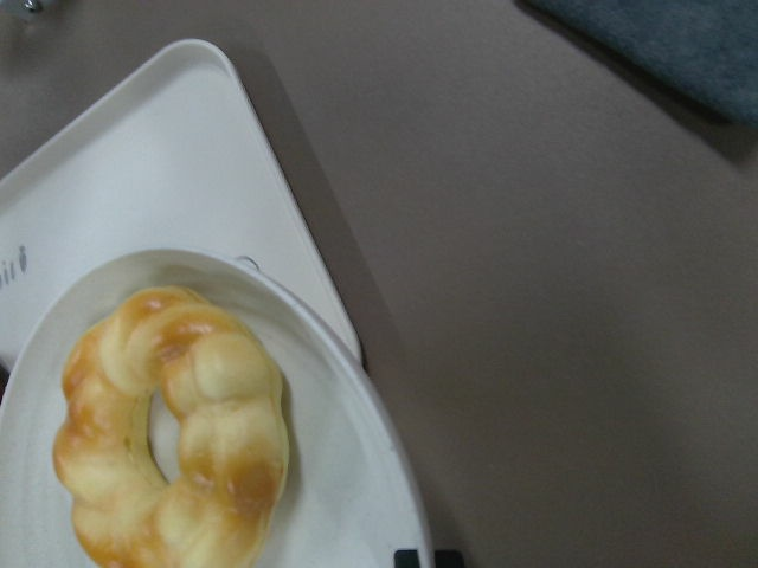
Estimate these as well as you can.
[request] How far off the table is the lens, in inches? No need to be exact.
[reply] 10 inches
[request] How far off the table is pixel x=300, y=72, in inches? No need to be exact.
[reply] 0 inches
